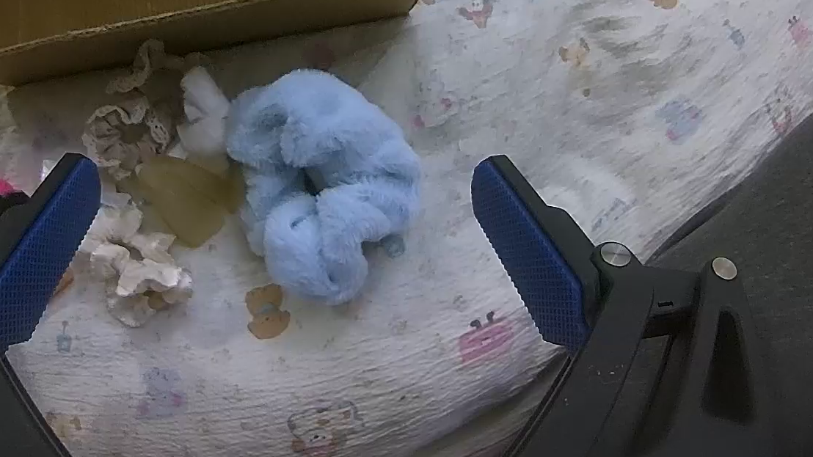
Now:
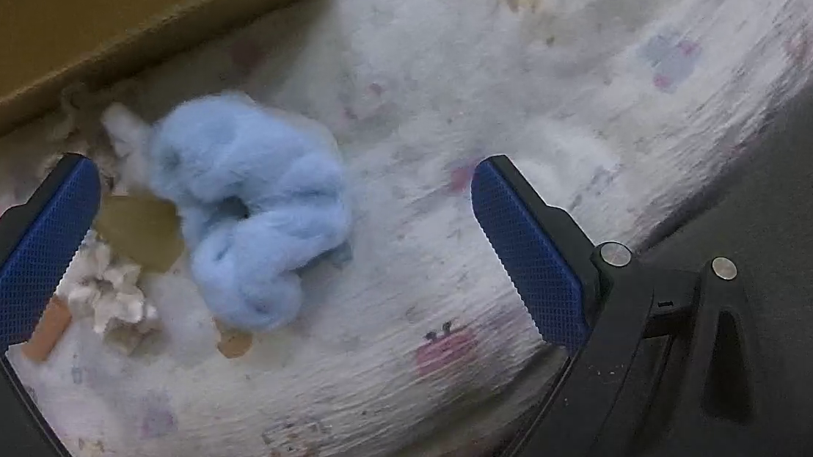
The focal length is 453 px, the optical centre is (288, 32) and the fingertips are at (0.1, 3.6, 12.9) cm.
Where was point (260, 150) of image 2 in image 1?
[361, 125]
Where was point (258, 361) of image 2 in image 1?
[294, 343]
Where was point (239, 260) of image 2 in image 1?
[322, 226]
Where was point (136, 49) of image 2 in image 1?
[228, 21]
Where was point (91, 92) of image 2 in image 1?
[165, 54]
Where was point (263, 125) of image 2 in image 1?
[363, 105]
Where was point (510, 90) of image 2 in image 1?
[552, 125]
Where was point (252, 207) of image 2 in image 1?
[337, 180]
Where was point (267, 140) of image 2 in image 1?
[367, 118]
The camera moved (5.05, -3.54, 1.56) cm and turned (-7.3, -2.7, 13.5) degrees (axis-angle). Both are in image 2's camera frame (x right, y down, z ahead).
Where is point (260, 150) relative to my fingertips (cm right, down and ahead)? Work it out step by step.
Same point in image 1: (361, 125)
Lens distortion: small
With the camera's turn undone = (361, 125) rotated by (7.3, 2.7, -13.5) degrees = (395, 45)
Disparity in x = 395 - 260 = 135 px
Pixels from centre = 395 - 288 = 107 px
Depth = (focal length * move right - pixels from centre * move ahead) / disparity = (453 * 5.05 - 107 * 1.56) / 135 = (2287.65 - 166.92) / 135 = 2120.73 / 135 = 15.7 cm
Right of the camera = (x - centre x) * depth / focal length = (260 - 288) * 15.7 / 453 = -1.0 cm
Down from the camera = (y - centre y) * depth / focal length = (150 - 32) * 15.7 / 453 = 4.1 cm
Offset = (right, down, depth) - fingertips = (-1.0, 4.1, 15.7) - (0.1, 3.6, 12.9) = (-1.1, 0.5, 2.8) cm
Between the fingers? no
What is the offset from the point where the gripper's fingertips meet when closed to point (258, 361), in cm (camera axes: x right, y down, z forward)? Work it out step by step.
Same point in image 1: (294, 343)
Lens distortion: too large to triangulate
Depth by eye ≈ 15.3 cm
Right of the camera ≈ -1.2 cm
Down from the camera ≈ 13.8 cm
Offset = (right, down, depth) - fingertips = (-1.2, 13.8, 15.3) - (0.1, 3.6, 12.9) = (-1.3, 10.2, 2.4) cm
Between the fingers? no
